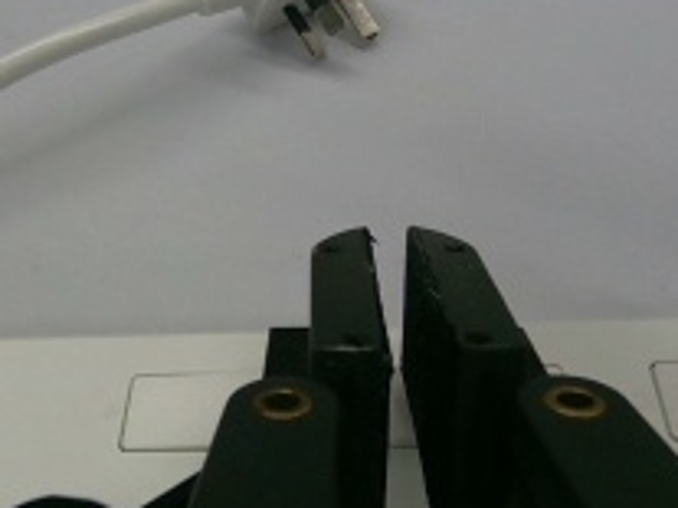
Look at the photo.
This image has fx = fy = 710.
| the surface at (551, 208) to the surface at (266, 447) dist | 0.123 m |
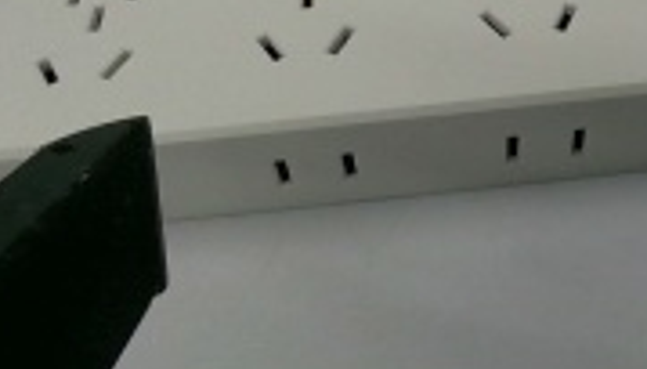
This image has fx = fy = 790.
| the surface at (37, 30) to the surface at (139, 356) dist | 0.070 m |
